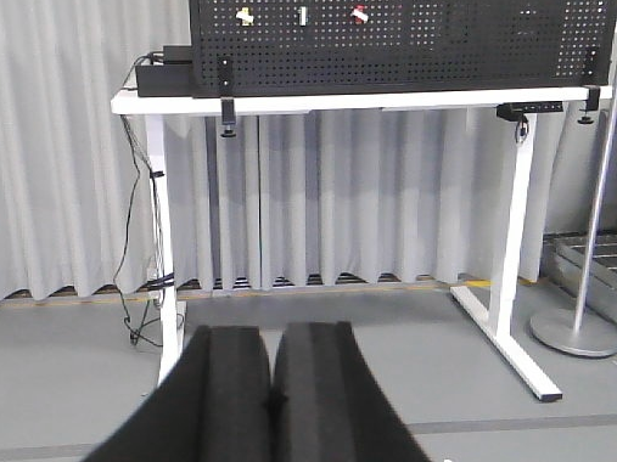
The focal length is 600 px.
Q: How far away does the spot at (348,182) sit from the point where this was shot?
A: 2.22 metres
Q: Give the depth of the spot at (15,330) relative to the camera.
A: 2.00 metres
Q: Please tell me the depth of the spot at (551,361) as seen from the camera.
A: 1.90 metres
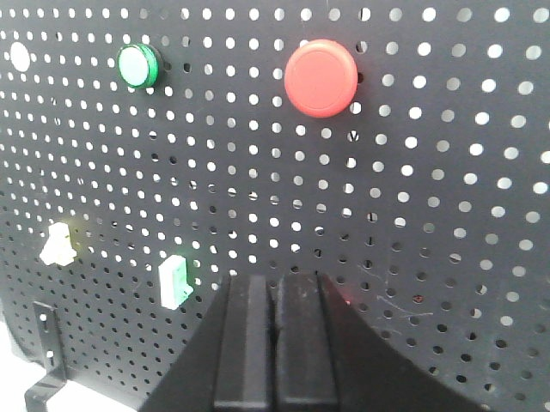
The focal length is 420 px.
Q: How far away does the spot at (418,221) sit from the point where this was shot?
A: 0.24 metres
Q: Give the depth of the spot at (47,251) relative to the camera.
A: 0.37 metres
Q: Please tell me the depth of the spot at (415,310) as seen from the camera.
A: 0.26 metres
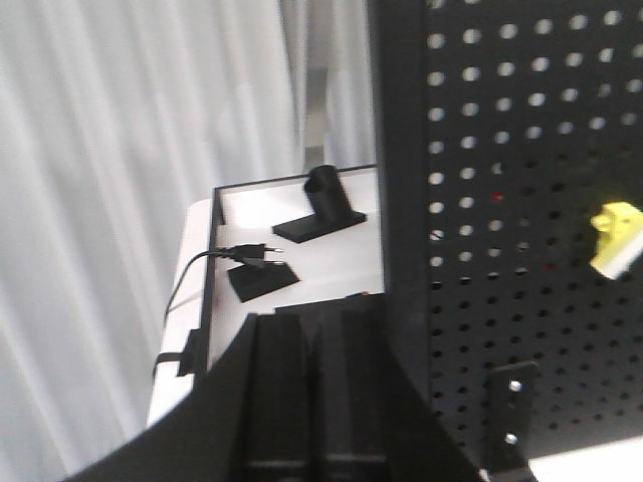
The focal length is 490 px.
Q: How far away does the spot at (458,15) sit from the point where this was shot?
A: 0.22 metres
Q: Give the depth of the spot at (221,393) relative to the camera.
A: 0.08 metres
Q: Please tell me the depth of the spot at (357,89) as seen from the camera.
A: 1.00 metres
